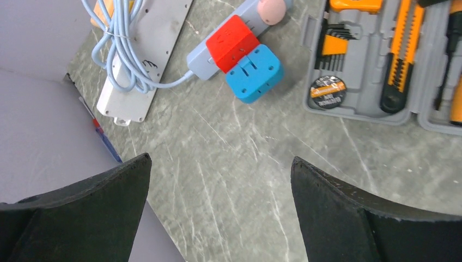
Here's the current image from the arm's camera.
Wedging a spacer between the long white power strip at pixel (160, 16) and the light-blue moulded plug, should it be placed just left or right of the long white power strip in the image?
right
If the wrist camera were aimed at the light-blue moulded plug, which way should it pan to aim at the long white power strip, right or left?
left
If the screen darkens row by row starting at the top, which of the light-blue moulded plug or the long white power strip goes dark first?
the long white power strip
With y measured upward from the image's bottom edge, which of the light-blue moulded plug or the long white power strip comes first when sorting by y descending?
the long white power strip
